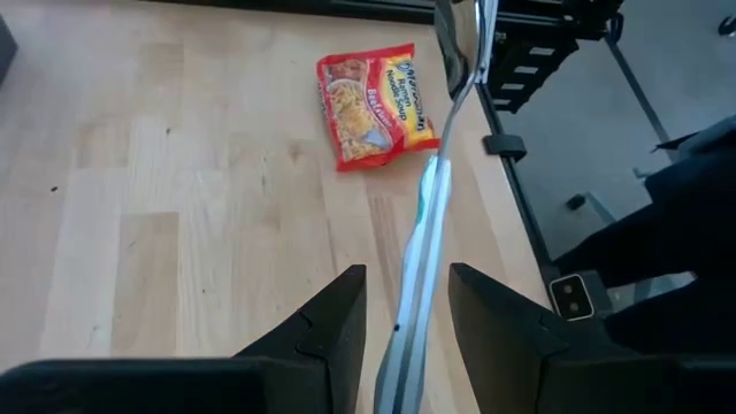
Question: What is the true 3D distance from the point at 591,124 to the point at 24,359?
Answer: In the real scene, the point at 591,124 and the point at 24,359 are separated by 2170 mm, point to point.

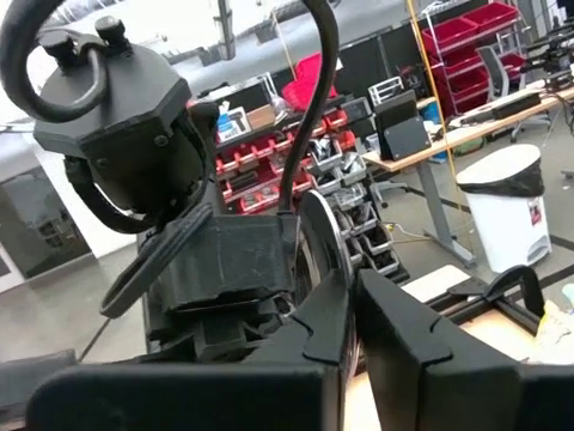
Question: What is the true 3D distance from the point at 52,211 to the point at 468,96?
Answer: In the real scene, the point at 52,211 and the point at 468,96 are separated by 5158 mm, point to point.

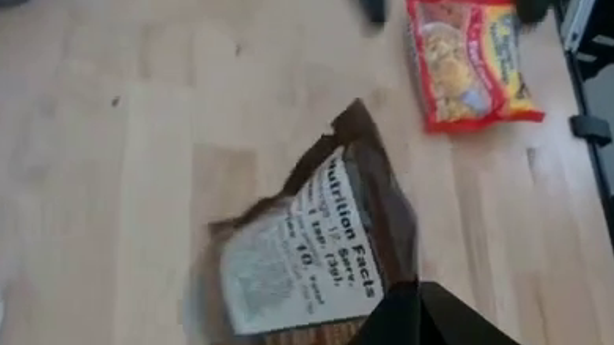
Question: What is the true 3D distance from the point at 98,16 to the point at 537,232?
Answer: In the real scene, the point at 98,16 and the point at 537,232 are separated by 426 mm, point to point.

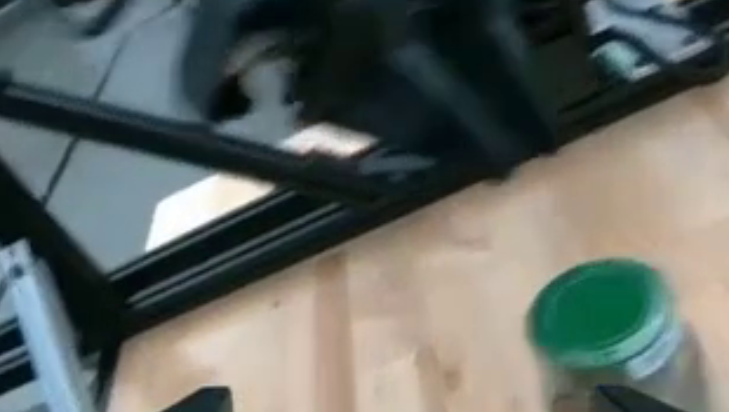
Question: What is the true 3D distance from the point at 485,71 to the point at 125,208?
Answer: In the real scene, the point at 485,71 and the point at 125,208 are separated by 2611 mm, point to point.

